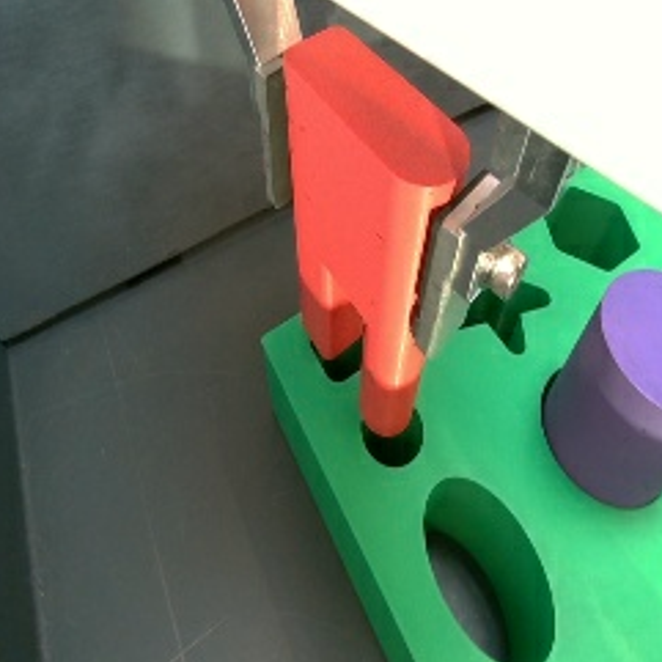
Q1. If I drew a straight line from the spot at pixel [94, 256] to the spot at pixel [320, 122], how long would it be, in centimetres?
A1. 20.9

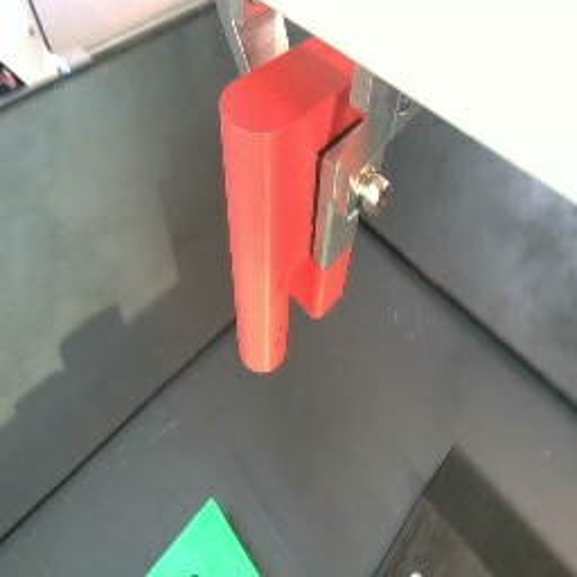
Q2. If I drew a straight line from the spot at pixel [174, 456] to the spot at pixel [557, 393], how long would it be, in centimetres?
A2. 35.6

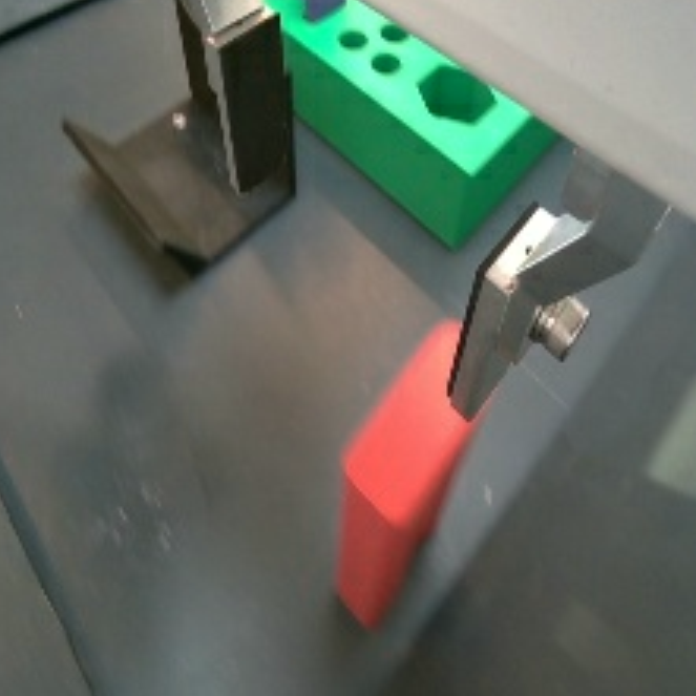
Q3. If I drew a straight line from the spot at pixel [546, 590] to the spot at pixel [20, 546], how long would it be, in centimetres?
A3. 23.5

